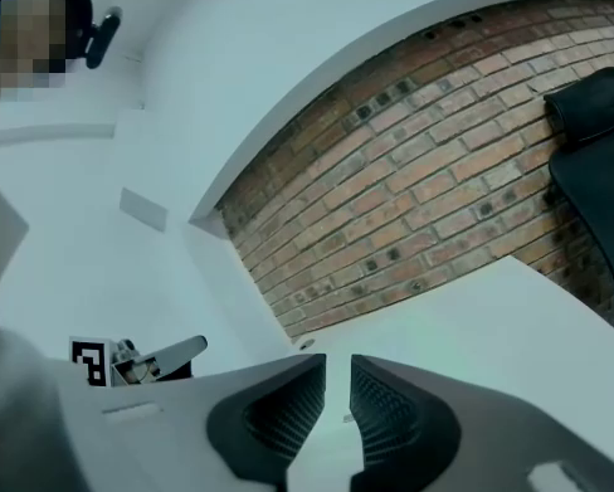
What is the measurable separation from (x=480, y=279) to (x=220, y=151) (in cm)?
83.3

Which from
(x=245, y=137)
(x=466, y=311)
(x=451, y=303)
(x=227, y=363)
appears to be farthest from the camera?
(x=227, y=363)

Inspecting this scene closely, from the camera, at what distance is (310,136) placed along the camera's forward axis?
0.580 meters

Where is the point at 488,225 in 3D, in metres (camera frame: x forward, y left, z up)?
(0.364, -0.471, 0.064)

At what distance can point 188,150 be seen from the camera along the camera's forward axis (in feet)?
2.066

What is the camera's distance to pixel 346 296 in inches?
24.47

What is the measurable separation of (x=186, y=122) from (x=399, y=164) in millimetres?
750

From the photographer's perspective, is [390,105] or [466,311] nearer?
[466,311]

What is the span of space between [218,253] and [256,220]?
225 mm

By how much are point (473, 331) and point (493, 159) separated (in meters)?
0.436

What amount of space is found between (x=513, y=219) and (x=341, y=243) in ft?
1.670

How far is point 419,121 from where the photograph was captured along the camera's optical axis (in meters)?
0.411

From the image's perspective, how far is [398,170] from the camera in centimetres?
47.0

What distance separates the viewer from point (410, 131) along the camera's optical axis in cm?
43.0

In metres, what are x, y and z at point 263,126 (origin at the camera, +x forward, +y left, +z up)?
(0.518, 0.135, 0.348)

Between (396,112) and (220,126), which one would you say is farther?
(220,126)

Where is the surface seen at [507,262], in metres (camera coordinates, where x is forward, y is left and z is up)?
(0.323, -0.506, -0.032)

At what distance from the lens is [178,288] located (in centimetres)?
64.8

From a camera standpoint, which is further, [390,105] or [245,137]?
[245,137]

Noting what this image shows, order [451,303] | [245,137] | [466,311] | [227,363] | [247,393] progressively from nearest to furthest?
1. [247,393]
2. [466,311]
3. [451,303]
4. [245,137]
5. [227,363]

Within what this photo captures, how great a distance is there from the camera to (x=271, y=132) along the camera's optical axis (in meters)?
0.564

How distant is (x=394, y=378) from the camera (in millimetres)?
63

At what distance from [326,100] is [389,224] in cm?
44.0
